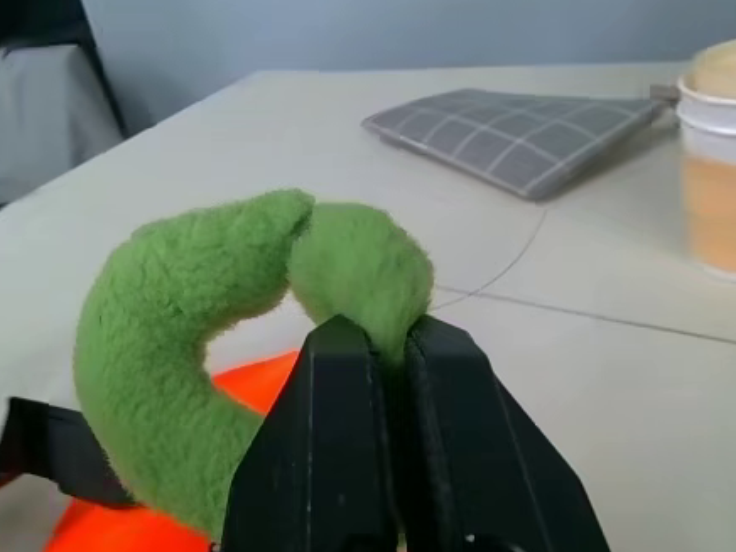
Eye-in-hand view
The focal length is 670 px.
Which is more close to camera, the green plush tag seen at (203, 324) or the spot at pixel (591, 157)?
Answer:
The green plush tag seen at (203, 324).
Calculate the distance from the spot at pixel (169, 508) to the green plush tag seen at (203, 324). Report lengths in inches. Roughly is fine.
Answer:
1 inch.
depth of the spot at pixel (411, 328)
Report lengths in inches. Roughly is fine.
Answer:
4 inches.
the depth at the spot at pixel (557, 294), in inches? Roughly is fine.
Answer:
14 inches.
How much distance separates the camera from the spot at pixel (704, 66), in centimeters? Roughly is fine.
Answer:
34 centimeters.
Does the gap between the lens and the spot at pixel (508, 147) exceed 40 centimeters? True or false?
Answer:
True.
